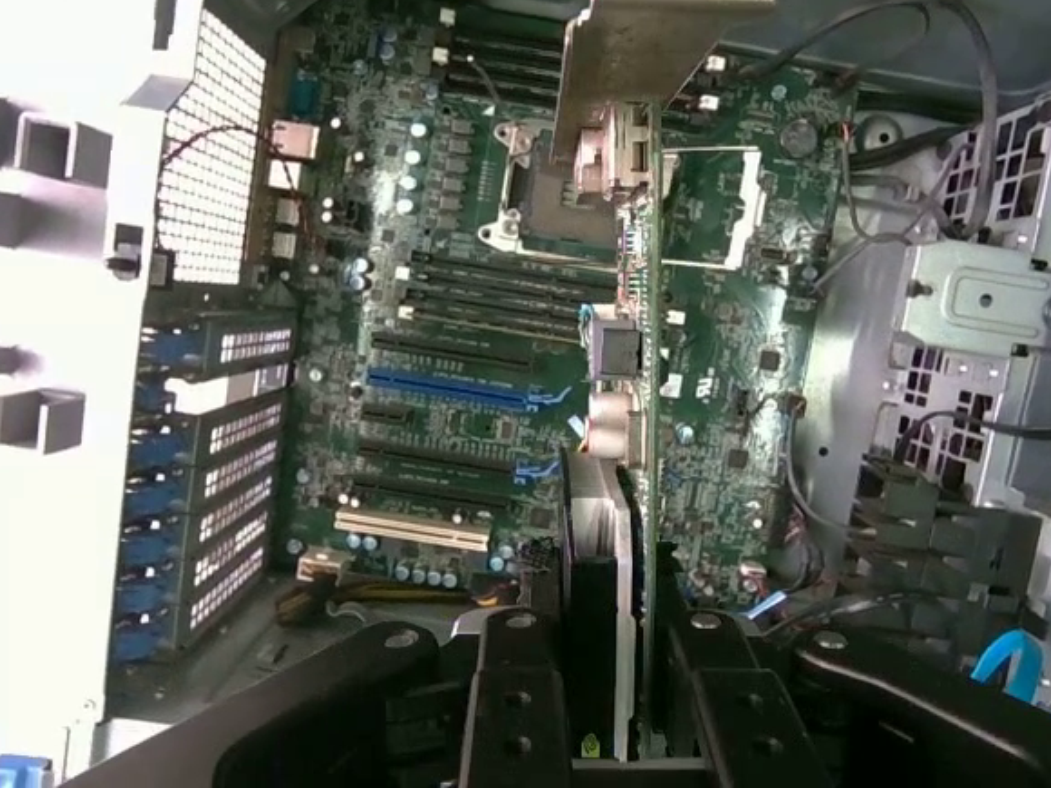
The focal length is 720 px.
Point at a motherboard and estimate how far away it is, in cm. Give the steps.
Location: (444, 258)
Edges: (275, 273), (805, 357)
Apparent size = sqrt((805 - 275)^2 + (357 - 273)^2) = 537 px
True size: about 29.7 cm
Distance from the camera = focal length * true size / apparent size = 720 * 29.7 / 537 = 39.8 cm
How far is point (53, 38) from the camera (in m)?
0.40
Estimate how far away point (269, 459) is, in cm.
38.3
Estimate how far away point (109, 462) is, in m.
0.25
